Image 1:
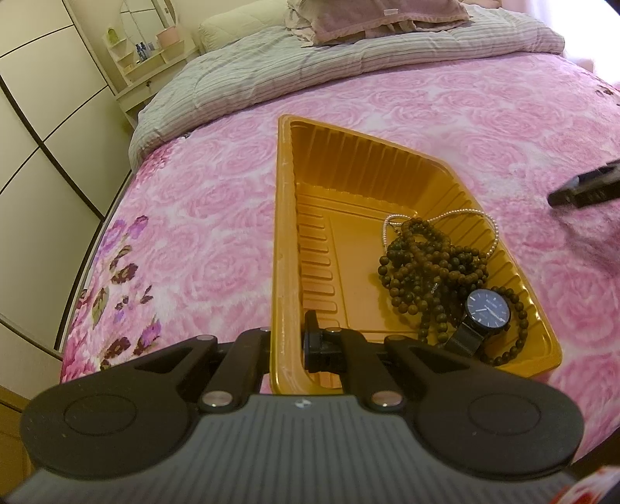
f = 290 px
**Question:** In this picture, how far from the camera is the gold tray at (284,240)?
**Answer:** 140 mm

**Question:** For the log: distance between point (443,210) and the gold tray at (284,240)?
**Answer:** 214 mm

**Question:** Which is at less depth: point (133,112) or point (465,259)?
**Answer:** point (465,259)

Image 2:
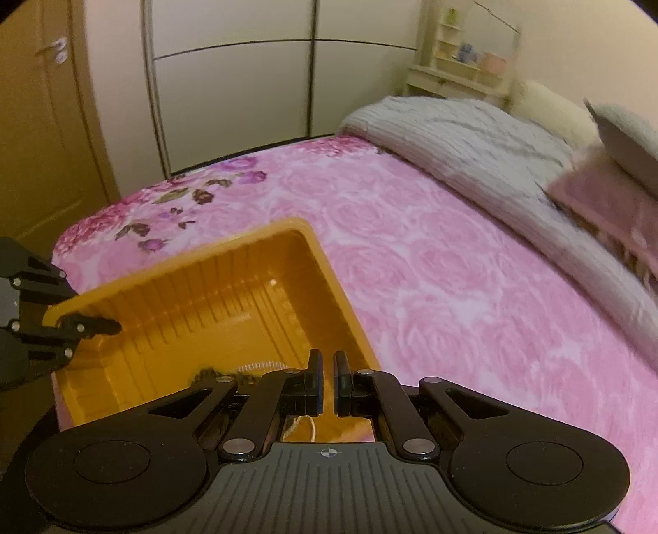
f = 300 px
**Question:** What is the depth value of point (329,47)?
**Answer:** 1325 mm

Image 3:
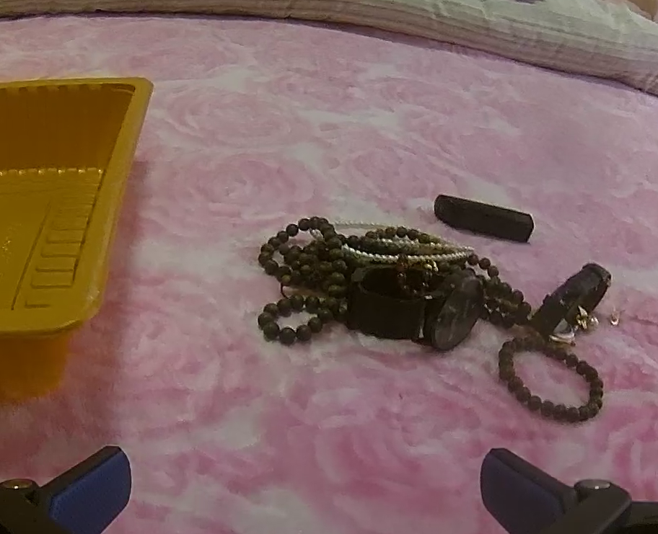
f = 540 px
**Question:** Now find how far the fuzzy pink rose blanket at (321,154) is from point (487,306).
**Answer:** 197 mm

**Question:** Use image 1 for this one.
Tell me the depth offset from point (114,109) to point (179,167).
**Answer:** -993 mm

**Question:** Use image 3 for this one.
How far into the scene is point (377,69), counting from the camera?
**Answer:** 627 mm

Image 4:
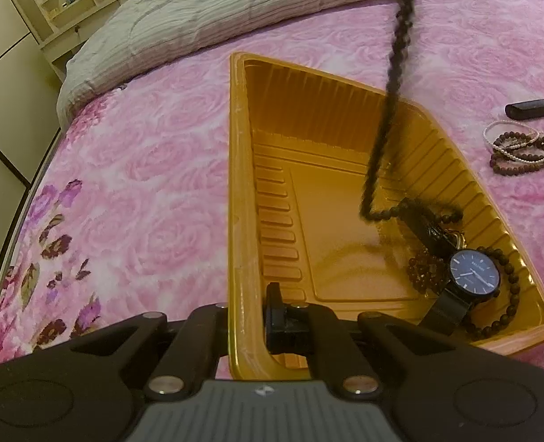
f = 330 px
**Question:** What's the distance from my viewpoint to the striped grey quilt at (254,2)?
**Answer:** 589 mm

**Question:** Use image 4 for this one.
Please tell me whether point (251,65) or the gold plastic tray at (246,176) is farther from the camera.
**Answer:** point (251,65)

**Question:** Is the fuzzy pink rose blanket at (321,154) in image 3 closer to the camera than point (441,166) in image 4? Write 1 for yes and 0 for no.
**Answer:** 0

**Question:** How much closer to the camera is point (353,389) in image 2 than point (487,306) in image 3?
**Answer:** 205 mm

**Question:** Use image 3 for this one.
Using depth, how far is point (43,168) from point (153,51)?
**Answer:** 296 mm

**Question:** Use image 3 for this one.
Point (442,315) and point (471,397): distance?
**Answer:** 42 mm

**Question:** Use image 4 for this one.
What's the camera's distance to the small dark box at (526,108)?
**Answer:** 300 mm

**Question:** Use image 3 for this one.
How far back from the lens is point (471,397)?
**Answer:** 243 mm

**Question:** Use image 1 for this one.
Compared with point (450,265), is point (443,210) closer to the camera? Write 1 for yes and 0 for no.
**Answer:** 0

